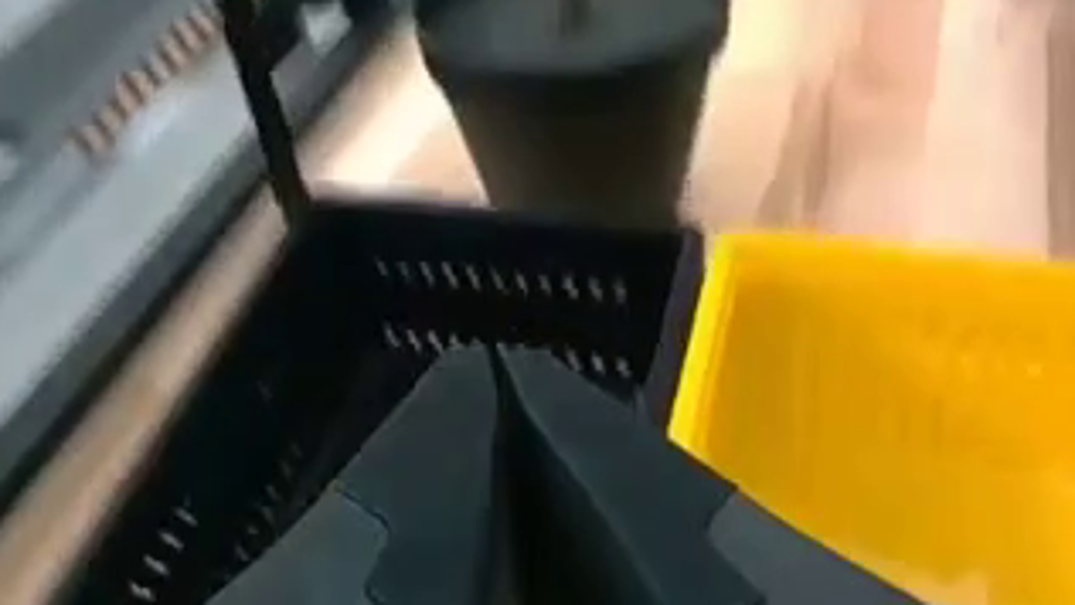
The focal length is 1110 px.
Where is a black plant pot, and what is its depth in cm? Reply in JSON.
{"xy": [580, 103], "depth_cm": 38.0}
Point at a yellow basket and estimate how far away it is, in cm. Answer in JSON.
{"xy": [1035, 429], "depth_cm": 25.7}
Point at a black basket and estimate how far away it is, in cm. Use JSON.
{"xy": [406, 280], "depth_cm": 30.9}
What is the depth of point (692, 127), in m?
0.411
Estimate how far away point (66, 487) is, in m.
0.385
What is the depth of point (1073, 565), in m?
0.248
